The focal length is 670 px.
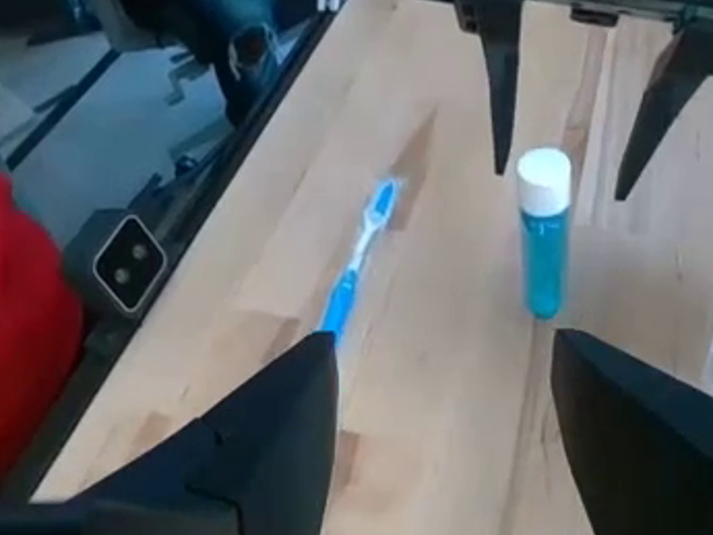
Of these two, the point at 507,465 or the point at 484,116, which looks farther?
the point at 484,116

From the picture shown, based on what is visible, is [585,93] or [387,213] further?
[585,93]

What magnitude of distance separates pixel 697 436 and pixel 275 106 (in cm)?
46.2

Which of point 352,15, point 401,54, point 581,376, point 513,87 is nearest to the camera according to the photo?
point 581,376

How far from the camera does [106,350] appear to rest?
38.0 cm

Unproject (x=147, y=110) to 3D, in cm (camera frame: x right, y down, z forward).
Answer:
(-63.8, -48.4, 206.3)

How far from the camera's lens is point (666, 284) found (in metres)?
0.328

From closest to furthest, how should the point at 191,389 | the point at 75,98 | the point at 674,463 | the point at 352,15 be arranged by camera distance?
1. the point at 674,463
2. the point at 191,389
3. the point at 352,15
4. the point at 75,98

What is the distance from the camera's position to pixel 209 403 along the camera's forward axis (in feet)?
1.125

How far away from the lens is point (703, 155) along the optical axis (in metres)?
0.375

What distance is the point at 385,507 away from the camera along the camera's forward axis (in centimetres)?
28.9

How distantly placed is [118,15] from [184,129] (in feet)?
1.919

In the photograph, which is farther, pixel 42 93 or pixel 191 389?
pixel 42 93

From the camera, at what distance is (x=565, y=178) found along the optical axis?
10.76 inches

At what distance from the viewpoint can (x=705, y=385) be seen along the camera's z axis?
0.951 feet

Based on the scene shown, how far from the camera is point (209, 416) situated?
0.251ft

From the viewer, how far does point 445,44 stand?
504mm

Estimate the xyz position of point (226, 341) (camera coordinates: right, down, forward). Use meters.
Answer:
(-0.069, 0.040, 0.366)

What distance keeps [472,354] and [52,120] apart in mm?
2169

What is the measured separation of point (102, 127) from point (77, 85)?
12.78 inches

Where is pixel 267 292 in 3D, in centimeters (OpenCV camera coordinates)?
(-5.0, 1.4, 38.2)

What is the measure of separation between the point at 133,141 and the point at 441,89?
168.6cm

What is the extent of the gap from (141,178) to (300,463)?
188.4 centimetres
